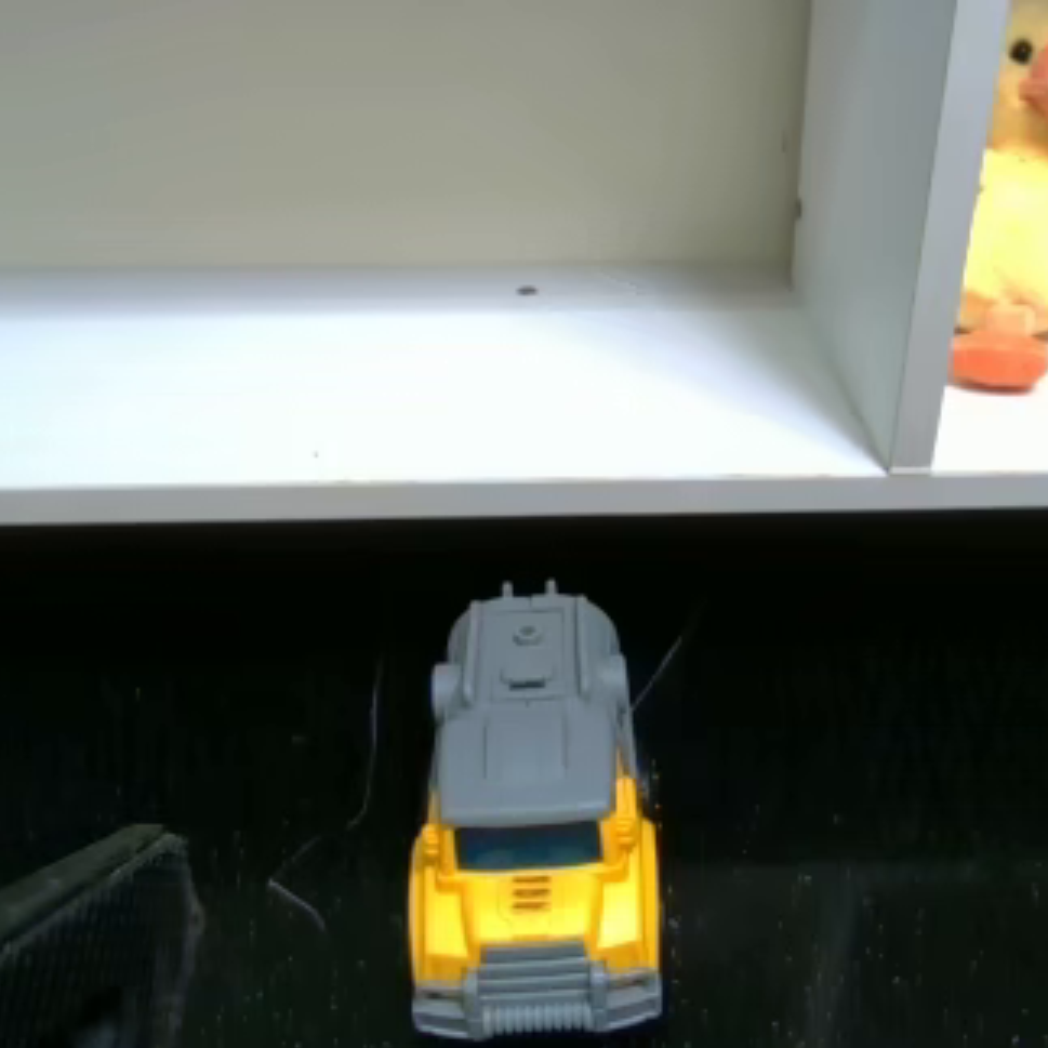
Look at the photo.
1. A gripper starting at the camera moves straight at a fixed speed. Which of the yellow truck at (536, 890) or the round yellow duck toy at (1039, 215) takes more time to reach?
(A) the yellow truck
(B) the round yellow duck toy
B
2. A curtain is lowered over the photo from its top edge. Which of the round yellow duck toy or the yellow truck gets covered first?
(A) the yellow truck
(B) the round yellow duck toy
B
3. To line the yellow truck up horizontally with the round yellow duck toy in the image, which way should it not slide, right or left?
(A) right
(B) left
B
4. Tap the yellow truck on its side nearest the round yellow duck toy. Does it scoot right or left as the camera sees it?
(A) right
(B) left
B
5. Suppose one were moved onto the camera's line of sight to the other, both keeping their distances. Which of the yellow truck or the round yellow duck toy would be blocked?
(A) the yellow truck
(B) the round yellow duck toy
B
